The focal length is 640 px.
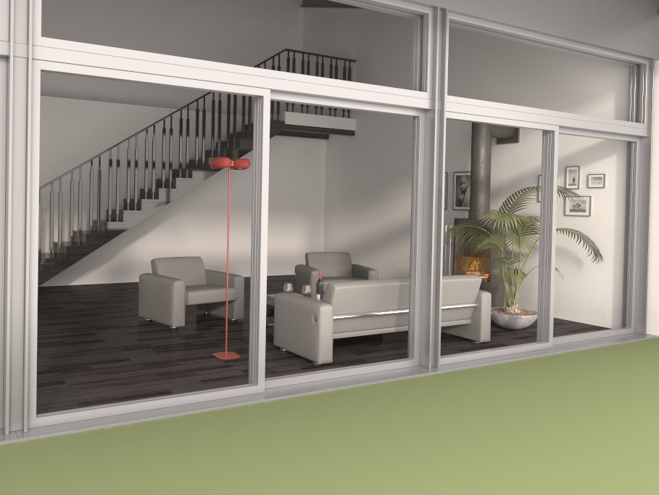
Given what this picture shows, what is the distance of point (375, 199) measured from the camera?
11.5 metres

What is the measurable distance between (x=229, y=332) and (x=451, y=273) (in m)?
3.83

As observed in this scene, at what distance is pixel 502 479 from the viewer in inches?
134

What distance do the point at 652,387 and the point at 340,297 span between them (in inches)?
102

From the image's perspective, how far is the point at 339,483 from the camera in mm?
3290

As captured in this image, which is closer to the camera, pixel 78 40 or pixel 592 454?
pixel 592 454

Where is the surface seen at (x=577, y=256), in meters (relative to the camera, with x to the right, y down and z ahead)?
(3.08, 0.11, 8.07)

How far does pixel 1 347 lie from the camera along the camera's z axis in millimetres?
3813

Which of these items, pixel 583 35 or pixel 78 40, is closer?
pixel 583 35

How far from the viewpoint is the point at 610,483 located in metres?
3.39

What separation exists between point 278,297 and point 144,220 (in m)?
5.57

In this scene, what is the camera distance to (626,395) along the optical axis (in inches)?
196

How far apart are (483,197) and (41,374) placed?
5789 millimetres

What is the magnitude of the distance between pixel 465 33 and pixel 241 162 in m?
5.40

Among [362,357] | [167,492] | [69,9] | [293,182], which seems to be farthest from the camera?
[293,182]

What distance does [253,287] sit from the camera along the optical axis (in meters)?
4.73

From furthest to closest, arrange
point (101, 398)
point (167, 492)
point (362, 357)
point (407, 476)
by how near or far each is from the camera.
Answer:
point (362, 357)
point (101, 398)
point (407, 476)
point (167, 492)

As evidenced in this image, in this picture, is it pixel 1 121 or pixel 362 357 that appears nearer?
pixel 1 121

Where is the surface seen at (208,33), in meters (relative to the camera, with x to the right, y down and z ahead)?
(-2.37, -4.19, 12.34)

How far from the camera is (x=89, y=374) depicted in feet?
16.9

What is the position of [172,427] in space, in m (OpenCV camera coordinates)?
(-0.97, 1.11, 4.01)

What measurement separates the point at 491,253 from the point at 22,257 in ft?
19.9

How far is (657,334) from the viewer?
286 inches
